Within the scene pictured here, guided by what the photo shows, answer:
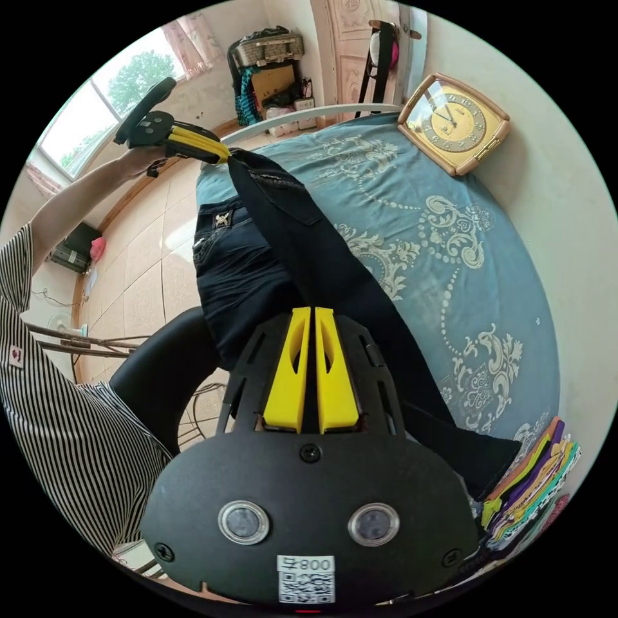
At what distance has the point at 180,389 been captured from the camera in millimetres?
370

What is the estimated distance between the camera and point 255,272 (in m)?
0.414

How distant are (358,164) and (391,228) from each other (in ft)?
0.953

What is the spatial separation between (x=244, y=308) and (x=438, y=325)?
1.508 ft

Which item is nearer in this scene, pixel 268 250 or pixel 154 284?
pixel 268 250

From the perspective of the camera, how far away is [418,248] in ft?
1.357

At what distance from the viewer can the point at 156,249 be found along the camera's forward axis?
4.373ft

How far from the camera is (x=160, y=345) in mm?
345

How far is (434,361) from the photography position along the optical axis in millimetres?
363

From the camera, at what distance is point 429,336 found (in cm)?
37.5

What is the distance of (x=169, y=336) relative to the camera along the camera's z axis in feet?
1.181

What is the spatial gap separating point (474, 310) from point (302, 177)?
2.120 ft

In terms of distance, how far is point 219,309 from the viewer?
407 millimetres

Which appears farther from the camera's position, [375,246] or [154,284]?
[154,284]

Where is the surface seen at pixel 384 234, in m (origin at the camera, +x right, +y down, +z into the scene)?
(0.191, -0.213, 0.429)

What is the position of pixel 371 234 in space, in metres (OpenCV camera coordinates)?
(0.155, -0.211, 0.432)

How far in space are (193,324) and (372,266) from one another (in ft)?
1.514

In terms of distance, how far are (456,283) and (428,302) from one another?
112mm

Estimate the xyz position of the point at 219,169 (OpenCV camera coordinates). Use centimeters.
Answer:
(-37.1, -58.1, 52.7)

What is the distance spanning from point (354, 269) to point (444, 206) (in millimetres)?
414
